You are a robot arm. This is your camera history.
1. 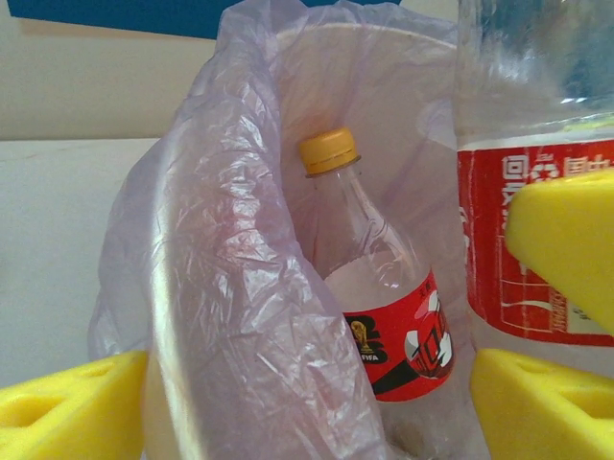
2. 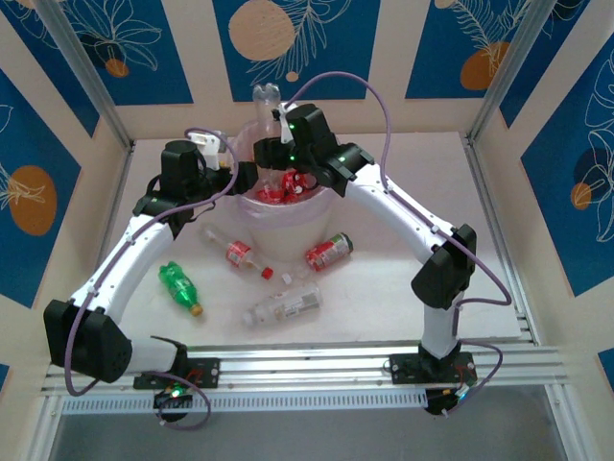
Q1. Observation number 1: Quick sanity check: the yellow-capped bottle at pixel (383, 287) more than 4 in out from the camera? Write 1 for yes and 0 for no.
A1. 1

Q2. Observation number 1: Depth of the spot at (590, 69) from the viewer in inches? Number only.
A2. 3.6

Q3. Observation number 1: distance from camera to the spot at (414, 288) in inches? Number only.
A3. 8.2

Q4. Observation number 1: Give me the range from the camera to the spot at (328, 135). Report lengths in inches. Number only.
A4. 7.9

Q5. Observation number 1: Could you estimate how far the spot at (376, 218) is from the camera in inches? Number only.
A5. 8.4

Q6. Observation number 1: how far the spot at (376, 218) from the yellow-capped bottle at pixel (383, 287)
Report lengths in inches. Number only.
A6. 1.5

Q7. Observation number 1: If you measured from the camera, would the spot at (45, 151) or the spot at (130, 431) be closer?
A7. spot at (130, 431)

